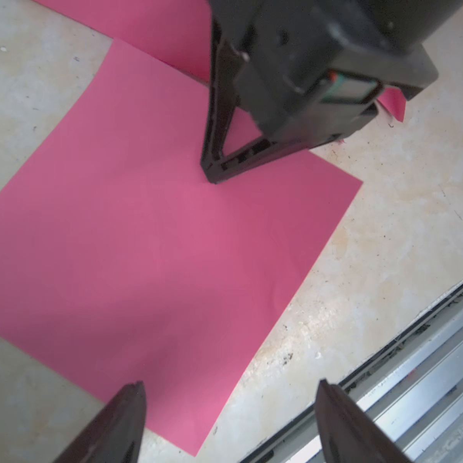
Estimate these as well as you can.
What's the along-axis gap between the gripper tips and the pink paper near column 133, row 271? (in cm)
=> 7.7 centimetres
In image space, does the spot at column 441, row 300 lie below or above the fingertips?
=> Above
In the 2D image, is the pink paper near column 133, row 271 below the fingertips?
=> No
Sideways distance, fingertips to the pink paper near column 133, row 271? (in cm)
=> Left 5.5 centimetres
